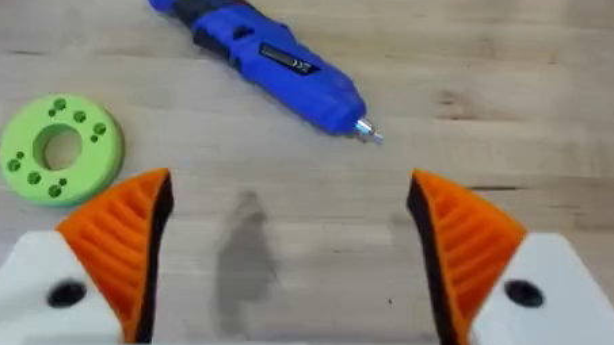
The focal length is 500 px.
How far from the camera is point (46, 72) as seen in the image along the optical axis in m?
0.377

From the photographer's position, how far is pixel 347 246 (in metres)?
0.436

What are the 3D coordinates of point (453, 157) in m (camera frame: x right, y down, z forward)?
(0.129, -0.014, 0.445)

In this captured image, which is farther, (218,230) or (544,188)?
(544,188)

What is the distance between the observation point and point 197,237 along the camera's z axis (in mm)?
413

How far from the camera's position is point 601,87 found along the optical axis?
18.33 inches

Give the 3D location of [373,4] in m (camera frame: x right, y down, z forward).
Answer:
(0.057, -0.145, 0.426)

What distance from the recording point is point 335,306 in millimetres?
437

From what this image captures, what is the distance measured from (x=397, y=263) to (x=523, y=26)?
0.241 meters

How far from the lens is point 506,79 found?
45.0cm

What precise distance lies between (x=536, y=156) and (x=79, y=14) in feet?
1.354

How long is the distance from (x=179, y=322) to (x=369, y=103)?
0.805ft

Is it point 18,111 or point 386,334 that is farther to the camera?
point 386,334

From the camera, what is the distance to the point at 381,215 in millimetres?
439

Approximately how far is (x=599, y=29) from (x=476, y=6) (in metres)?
0.121

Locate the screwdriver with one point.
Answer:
(255, 50)

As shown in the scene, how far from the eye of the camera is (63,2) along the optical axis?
0.384m
